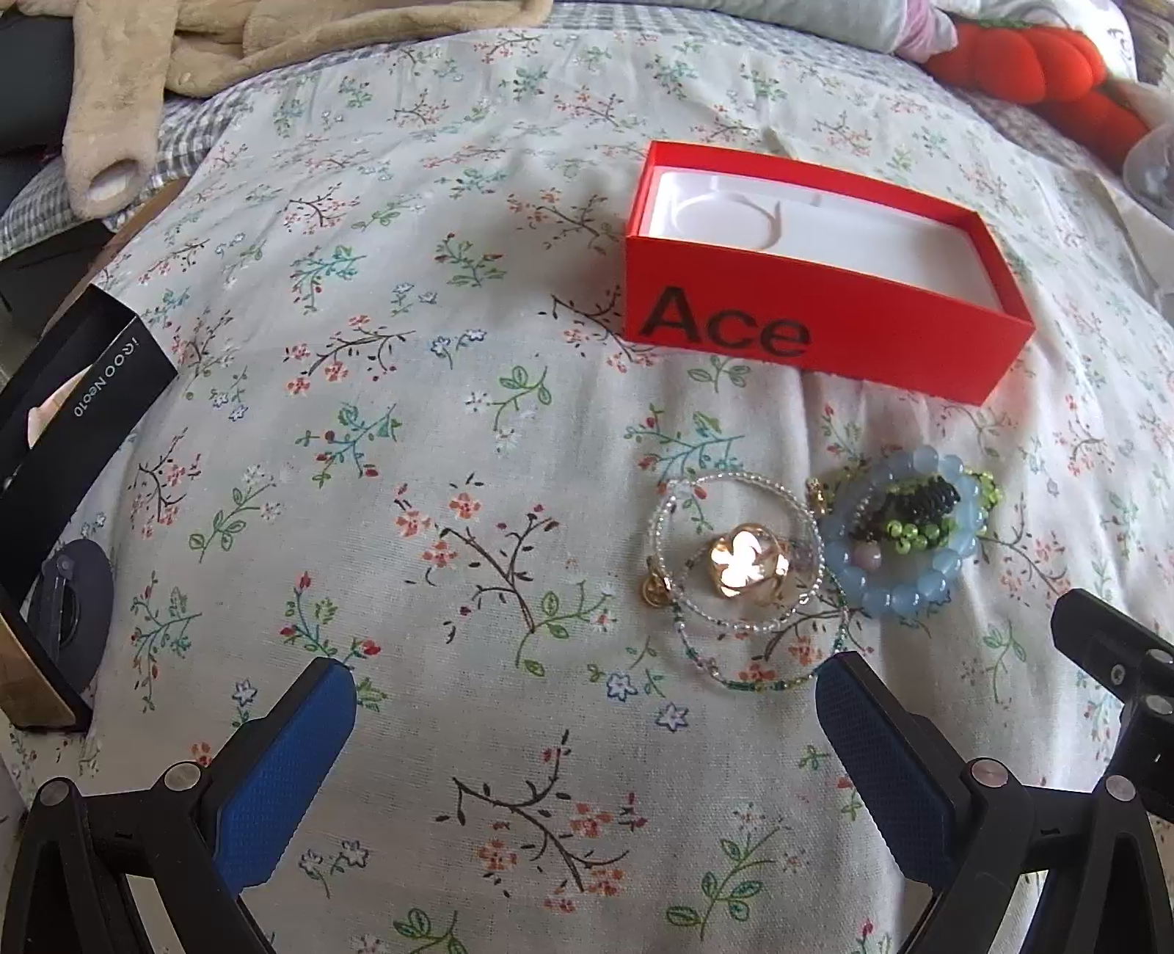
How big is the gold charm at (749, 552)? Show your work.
Physical span ~ 2.3 cm
Edges: (749, 589), (750, 523)
Span in pixels = sqrt((750 - 749)**2 + (589 - 523)**2) = 66 px
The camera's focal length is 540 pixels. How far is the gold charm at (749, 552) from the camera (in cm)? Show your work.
Distance = focal length * physical span / span in pixels = 540 * 2.3 / 66 = 18.8 cm
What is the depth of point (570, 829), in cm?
13.4
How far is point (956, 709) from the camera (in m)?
0.140
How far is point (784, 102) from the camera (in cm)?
36.6
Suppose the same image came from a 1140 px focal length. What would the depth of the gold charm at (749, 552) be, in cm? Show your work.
Distance = focal length * physical span / span in pixels = 1140 * 2.3 / 66 = 39.7 cm
